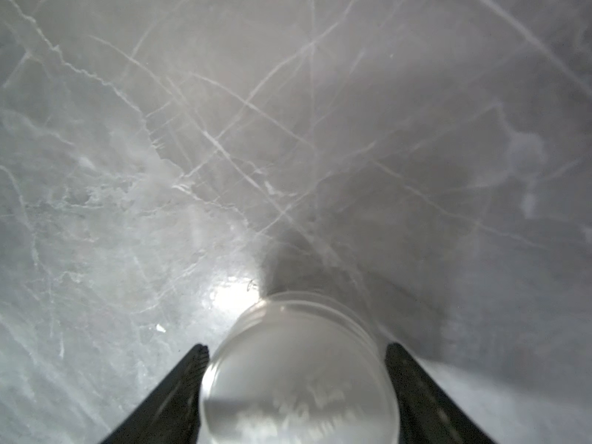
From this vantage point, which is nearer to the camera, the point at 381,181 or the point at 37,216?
the point at 381,181

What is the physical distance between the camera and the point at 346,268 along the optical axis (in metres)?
0.104

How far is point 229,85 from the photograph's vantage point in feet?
0.330

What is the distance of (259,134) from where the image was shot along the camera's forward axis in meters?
0.102

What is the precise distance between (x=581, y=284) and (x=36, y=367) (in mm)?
305

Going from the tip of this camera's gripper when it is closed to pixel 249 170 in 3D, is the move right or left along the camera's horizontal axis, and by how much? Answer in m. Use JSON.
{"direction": "left", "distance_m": 0.018}

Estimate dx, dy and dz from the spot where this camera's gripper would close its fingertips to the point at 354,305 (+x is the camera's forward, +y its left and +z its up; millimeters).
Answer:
(10, -26, 16)

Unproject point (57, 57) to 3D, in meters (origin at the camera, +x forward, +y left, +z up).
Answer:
(0.120, 0.120, 0.077)

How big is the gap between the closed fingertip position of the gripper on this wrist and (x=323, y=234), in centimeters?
4.7

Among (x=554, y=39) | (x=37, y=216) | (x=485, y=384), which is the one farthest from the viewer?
(x=37, y=216)

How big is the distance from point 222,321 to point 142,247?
0.184 feet

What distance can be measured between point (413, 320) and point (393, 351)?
0.059ft

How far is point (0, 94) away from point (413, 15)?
21.2cm

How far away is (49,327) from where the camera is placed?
164 millimetres

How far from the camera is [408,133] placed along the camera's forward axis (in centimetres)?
8.8

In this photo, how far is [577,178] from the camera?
0.079 metres

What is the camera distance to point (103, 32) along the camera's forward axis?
111 millimetres

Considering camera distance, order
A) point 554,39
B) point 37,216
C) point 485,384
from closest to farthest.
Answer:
point 554,39, point 485,384, point 37,216

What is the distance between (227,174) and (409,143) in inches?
2.88

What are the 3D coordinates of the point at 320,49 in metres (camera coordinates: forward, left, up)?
(0.090, -0.009, 0.059)

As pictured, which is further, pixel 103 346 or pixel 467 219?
pixel 103 346

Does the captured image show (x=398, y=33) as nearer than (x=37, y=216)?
Yes

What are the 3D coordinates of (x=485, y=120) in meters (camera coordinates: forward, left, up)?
(0.082, -0.062, 0.031)

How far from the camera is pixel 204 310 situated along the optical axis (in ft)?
0.417

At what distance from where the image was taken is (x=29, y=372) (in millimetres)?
180

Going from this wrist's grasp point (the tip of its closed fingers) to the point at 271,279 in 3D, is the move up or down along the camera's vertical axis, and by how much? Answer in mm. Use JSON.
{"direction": "up", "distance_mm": 24}

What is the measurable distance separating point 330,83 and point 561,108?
7.1cm
